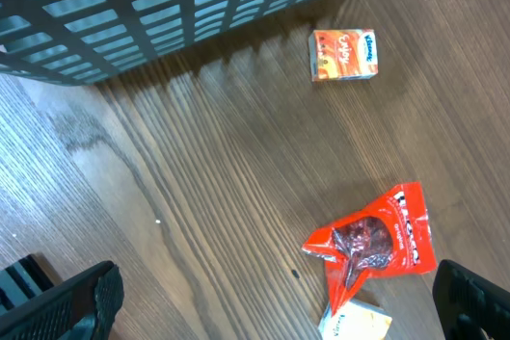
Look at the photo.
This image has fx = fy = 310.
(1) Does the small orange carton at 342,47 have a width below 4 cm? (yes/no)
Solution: No.
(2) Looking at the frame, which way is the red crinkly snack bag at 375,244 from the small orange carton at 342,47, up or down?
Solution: Down.
